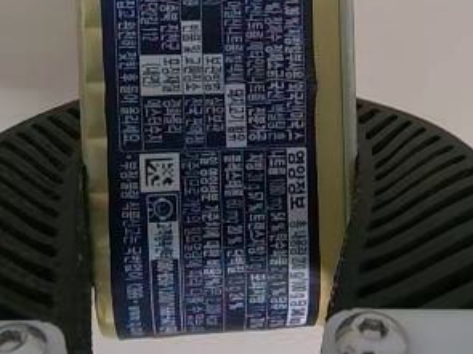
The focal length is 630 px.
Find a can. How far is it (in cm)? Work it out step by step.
Position in the image: (217, 53)
Opposite edges: (80, 104), (352, 93)
Apparent size = √((352 − 80)² + (104 − 93)²) = 272 px
Physical size ≈ 4.5 cm
Distance = focal length × physical size ÷ apparent size = 630 × 4.5 ÷ 272 = 10.4 cm
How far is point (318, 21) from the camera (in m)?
0.106
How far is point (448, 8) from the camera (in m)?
0.200
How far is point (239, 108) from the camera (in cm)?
10.5
